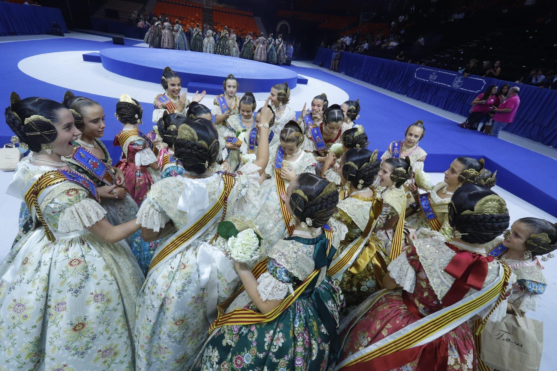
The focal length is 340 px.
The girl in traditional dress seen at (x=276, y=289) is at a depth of 1.20 m.
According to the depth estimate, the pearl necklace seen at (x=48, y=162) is 1.29 m from the camera.
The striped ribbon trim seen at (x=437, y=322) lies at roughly 1.30 m from the camera.
